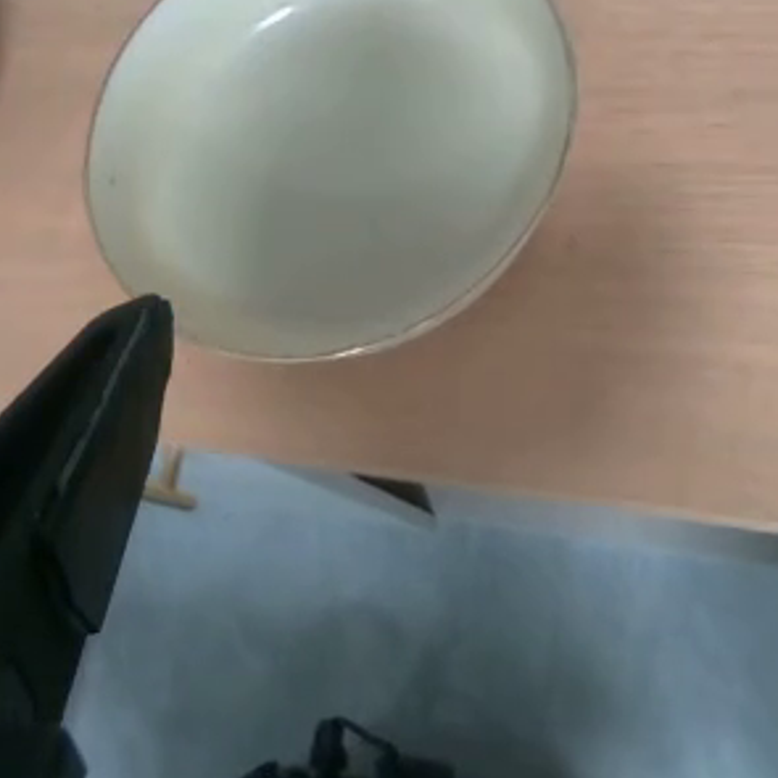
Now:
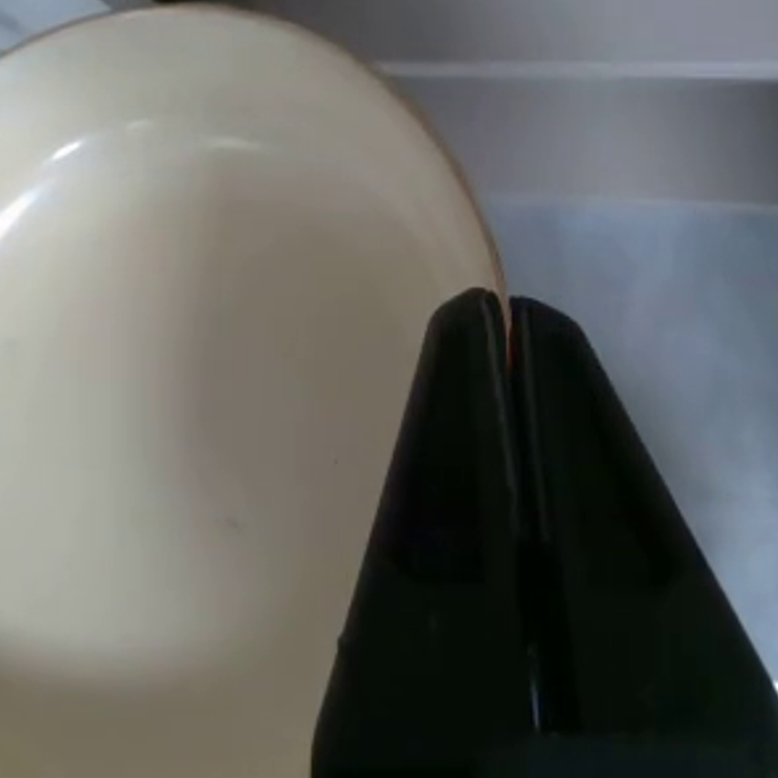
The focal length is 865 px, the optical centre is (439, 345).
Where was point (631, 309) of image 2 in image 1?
[626, 627]
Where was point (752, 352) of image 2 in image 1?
[732, 677]
